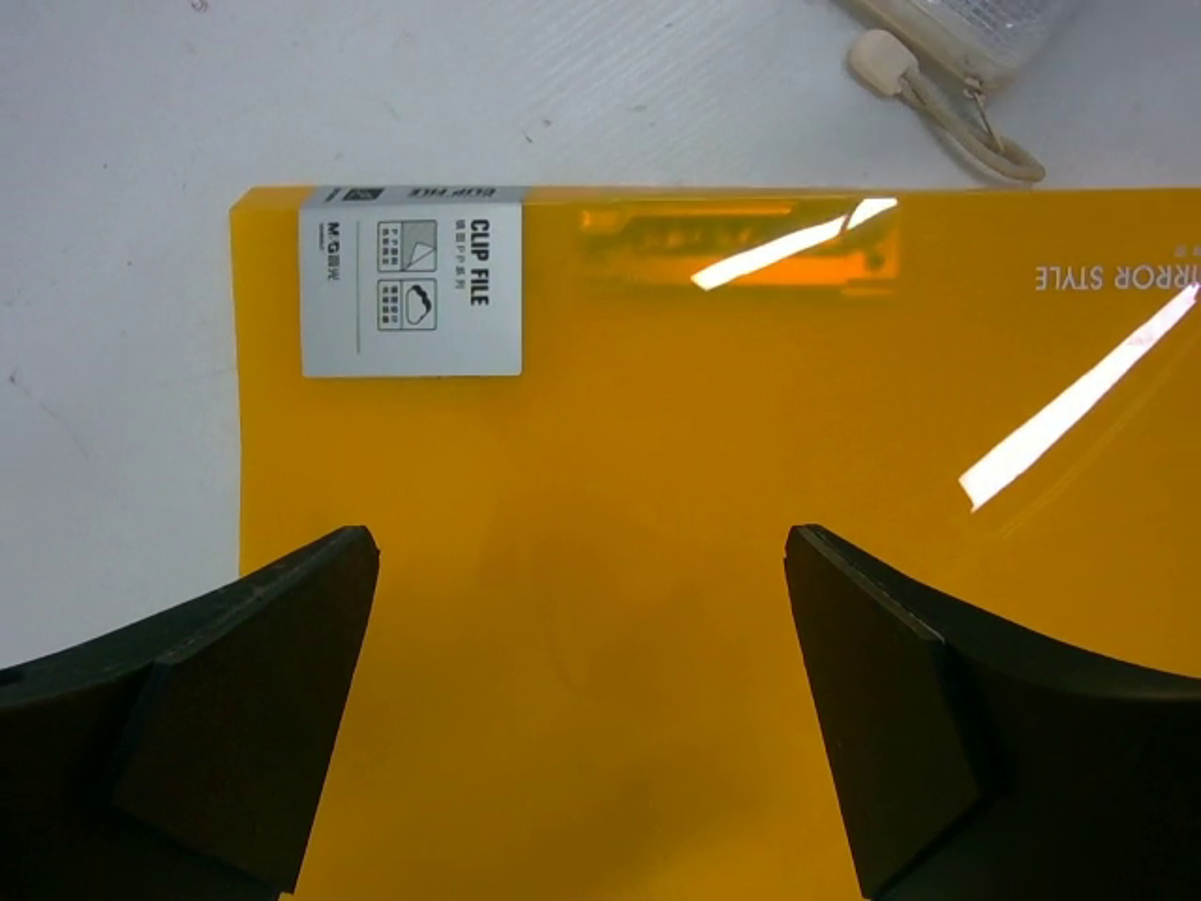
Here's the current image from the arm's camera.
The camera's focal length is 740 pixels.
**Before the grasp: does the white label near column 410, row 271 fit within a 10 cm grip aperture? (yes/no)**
Yes

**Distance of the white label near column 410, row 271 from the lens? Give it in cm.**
About 22.3 cm

